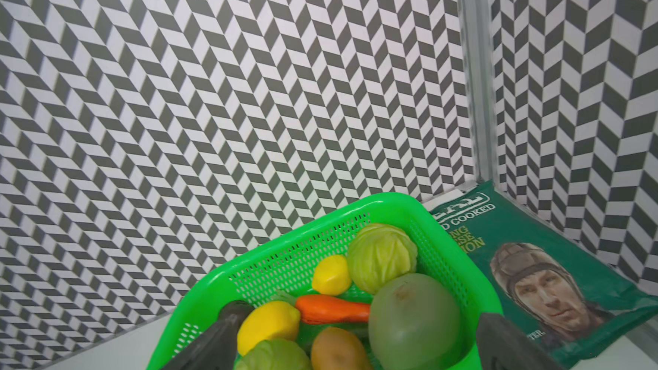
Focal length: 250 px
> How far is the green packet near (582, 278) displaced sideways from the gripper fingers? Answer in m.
Best guess: 0.264 metres to the right.
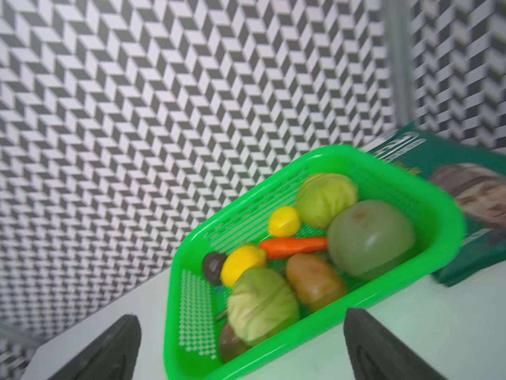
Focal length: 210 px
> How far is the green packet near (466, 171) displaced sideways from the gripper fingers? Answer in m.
Best guess: 0.335 metres to the right.
